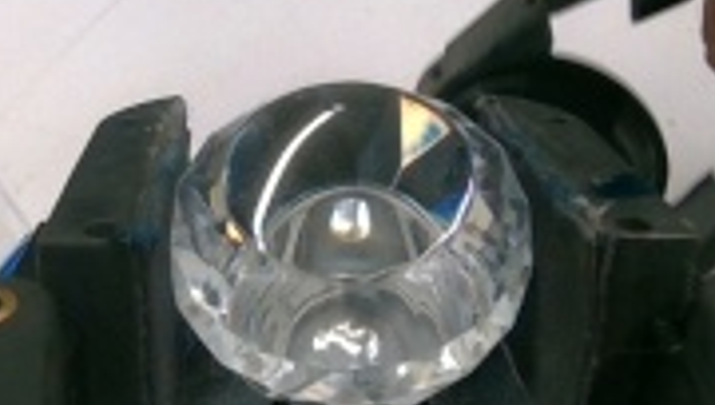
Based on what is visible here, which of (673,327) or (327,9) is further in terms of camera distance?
(327,9)

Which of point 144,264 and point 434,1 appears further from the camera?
point 434,1

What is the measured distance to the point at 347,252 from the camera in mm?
88

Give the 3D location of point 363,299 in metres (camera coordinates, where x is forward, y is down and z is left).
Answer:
(0.086, 0.010, 0.000)

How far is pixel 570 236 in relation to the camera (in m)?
0.087

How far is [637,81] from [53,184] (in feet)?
0.826

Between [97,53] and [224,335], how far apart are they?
331 millimetres

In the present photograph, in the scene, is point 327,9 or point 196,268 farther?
point 327,9

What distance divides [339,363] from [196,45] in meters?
0.332

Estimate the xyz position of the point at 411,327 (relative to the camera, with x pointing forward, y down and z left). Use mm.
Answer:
(86, 12, -5)

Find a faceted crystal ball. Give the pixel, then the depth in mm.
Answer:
(351, 236), 88 mm

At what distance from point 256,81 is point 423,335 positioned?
30.5 cm

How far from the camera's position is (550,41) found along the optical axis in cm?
20.6

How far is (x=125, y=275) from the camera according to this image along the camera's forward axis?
78 mm

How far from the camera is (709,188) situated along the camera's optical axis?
0.591 feet

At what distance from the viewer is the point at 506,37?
0.655 ft

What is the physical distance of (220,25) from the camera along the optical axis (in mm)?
408

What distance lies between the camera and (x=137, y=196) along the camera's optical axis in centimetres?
8.5
